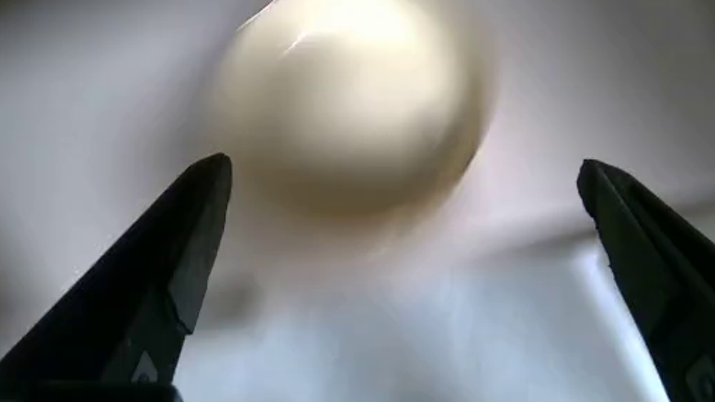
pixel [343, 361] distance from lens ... 652 millimetres
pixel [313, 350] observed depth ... 664 millimetres
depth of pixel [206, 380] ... 697 millimetres
